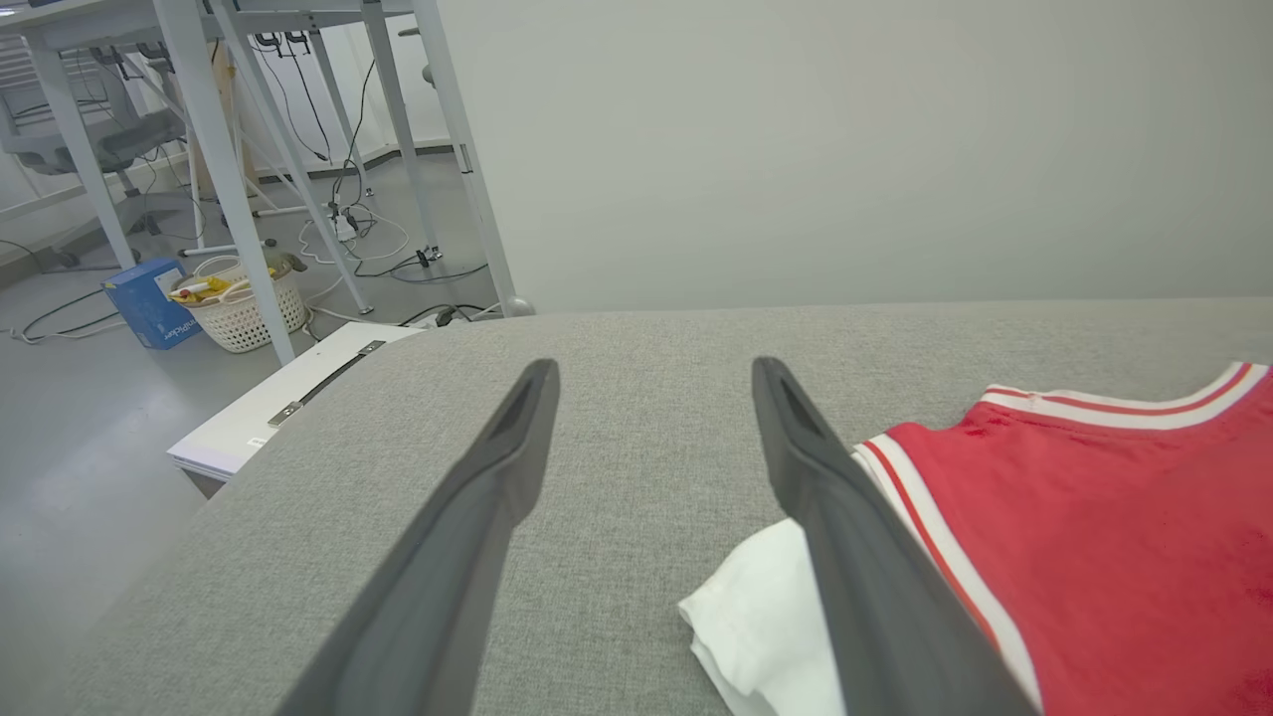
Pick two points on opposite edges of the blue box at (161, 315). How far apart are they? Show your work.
Actual size ≈ 21.1 cm
Opposite edges: (136, 266), (175, 343)
Size in the image = √((175 - 136)² + (343 - 266)²) = 86 px
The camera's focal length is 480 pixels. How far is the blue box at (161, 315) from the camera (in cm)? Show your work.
Distance from the camera = focal length × actual size / size in the image = 480 × 21.1 / 86 = 117.8 cm
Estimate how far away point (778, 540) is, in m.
0.192
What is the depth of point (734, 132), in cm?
51.9
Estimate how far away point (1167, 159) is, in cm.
45.6
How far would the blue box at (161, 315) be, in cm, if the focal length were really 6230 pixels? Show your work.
Distance from the camera = focal length × actual size / size in the image = 6230 × 21.1 / 86 = 1528.5 cm
